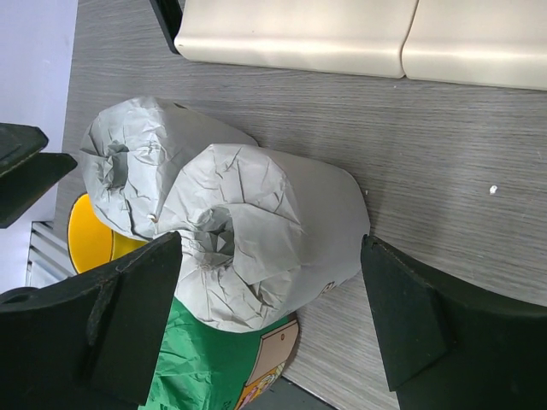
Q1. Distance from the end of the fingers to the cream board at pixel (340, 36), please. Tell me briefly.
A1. The fingertips are 6.6 inches from the cream board at pixel (340, 36).

